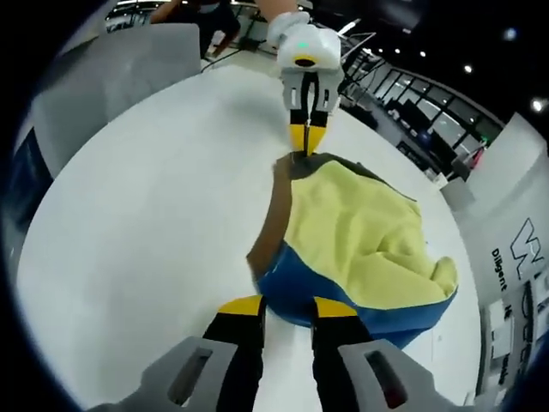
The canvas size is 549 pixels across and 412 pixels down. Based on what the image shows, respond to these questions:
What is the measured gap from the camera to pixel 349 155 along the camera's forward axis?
0.335 meters

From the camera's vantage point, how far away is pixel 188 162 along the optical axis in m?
0.169

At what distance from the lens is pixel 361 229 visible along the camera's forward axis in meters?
0.189

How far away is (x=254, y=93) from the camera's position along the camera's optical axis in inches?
13.45

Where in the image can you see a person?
(202,10)

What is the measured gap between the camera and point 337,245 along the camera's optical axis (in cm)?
17.8

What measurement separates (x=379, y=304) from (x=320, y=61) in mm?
253

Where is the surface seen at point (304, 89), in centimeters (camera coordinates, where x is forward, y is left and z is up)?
(21.4, -2.8, 17.9)

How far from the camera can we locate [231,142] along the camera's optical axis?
213 millimetres

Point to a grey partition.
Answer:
[112, 69]

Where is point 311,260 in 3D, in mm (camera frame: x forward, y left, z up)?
(157, -24, -40)

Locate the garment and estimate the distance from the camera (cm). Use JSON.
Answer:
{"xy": [360, 232], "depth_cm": 18.8}

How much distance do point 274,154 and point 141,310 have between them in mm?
228

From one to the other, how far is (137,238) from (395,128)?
246.4 cm

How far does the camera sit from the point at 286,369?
10.1cm

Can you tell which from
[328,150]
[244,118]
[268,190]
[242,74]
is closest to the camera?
[268,190]

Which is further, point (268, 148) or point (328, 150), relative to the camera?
point (328, 150)

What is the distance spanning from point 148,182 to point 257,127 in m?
0.184

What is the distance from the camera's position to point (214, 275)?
0.124 metres

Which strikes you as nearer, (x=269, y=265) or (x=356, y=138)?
(x=269, y=265)
